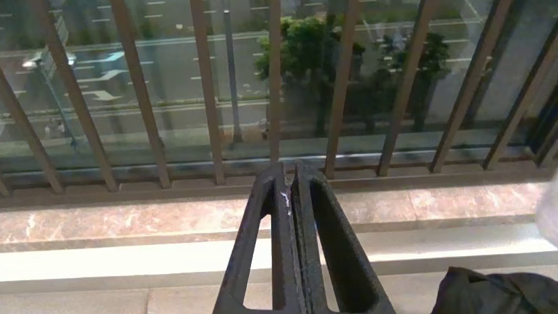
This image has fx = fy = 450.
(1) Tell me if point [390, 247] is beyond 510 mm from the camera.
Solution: Yes.
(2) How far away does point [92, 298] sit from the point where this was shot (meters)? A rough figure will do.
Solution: 1.15 m, roughly.
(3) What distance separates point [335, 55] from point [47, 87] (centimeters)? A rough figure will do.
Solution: It's about 53 cm.
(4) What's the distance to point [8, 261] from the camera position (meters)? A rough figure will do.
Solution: It's about 1.08 m away.
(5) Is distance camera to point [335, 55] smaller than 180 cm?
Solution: Yes.
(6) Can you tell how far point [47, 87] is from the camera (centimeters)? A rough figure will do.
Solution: I'd say 82 cm.
